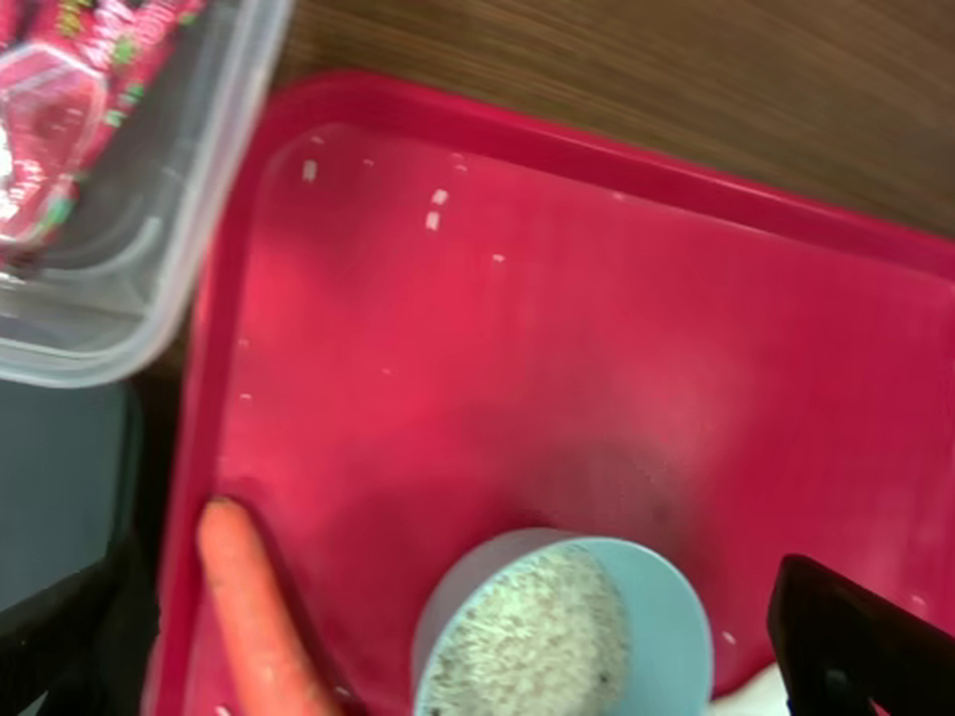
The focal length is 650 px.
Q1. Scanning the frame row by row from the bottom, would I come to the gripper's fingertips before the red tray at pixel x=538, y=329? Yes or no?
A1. Yes.

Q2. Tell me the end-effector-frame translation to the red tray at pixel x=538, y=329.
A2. Right 32 mm; down 33 mm; forward 174 mm.

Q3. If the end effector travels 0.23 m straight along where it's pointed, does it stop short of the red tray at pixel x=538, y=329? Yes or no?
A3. No.

